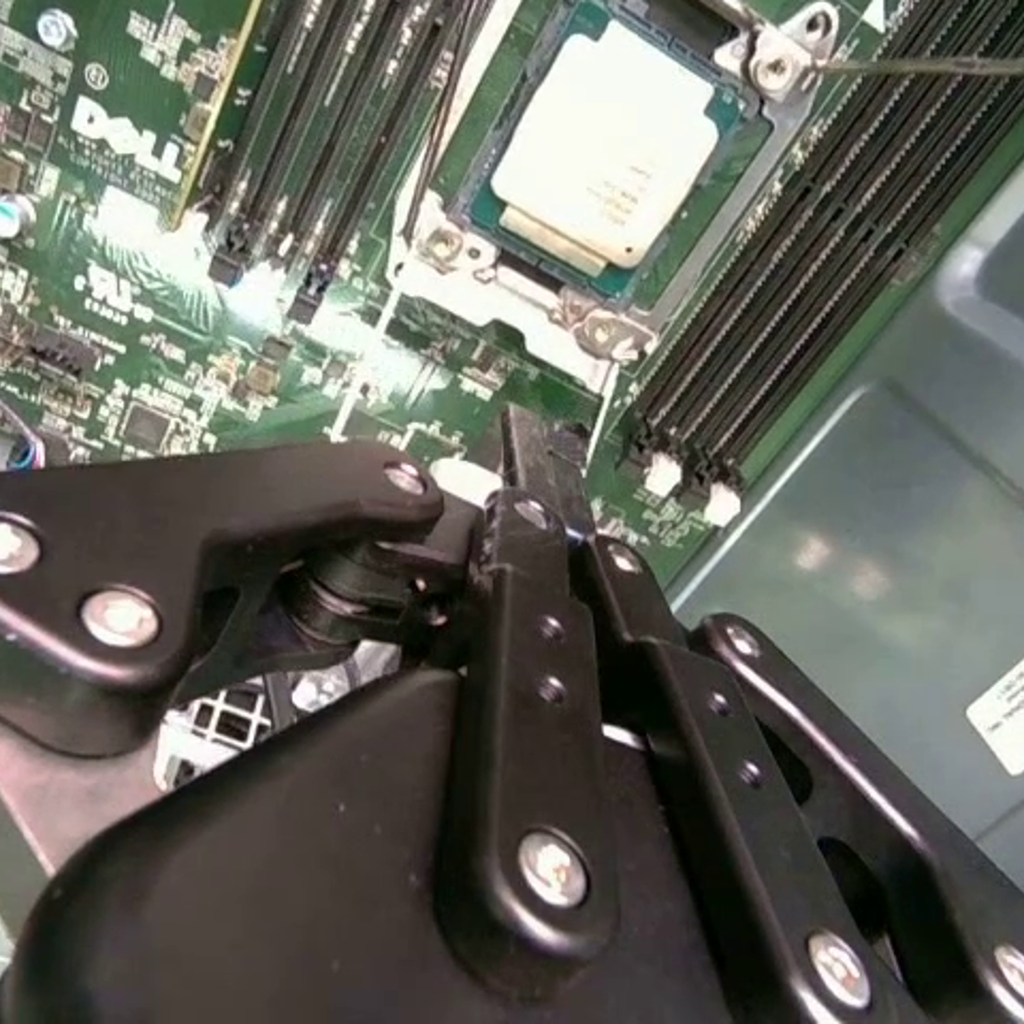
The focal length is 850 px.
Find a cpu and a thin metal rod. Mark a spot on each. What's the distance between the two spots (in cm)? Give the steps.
Cpu: pixel (617, 152), depth ≈ 19.3 cm
Thin metal rod: pixel (946, 67), depth ≈ 14.9 cm
Difference across the image ≈ 5.1 cm
Depth difference = 19.3 - 14.9 = 4.4 cm
Total distance = √(difference across the image² + depth difference²) = √(5.1² + 4.4²) = 6.7 cm
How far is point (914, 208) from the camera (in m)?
0.207
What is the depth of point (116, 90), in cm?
19.3
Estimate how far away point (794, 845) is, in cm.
7.9
